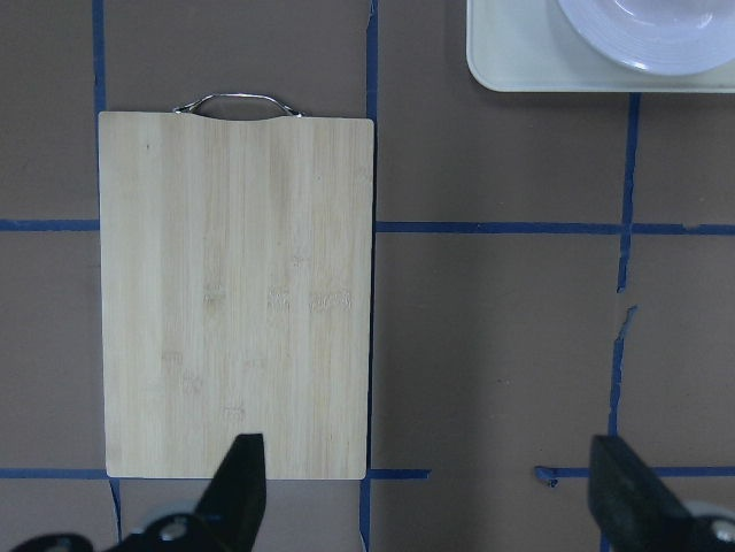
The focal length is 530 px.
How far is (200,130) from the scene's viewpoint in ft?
1.549

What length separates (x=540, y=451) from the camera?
51.8 centimetres

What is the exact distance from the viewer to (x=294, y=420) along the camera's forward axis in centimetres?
49.7

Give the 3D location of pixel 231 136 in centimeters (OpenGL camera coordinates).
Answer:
(-12.4, 12.6, -47.3)

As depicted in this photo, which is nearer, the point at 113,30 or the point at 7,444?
the point at 113,30

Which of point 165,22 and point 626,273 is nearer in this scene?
point 165,22

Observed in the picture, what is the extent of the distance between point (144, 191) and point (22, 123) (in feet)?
0.414

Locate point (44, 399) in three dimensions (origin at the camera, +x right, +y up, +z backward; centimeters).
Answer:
(-30.8, -11.5, -50.2)

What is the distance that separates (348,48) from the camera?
47.7 centimetres

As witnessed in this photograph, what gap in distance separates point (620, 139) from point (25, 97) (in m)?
0.540

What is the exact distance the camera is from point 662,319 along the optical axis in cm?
50.5

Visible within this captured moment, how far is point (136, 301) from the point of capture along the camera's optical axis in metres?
0.484

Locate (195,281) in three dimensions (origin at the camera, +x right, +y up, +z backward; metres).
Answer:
(-0.159, -0.003, -0.484)

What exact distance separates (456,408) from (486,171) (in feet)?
0.741

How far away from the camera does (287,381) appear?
1.620 ft

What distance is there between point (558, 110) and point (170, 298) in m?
0.393

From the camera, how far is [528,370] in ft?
1.669

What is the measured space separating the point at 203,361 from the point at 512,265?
0.300 meters

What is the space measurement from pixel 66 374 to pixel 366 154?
0.348 meters

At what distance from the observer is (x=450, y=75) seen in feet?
1.580
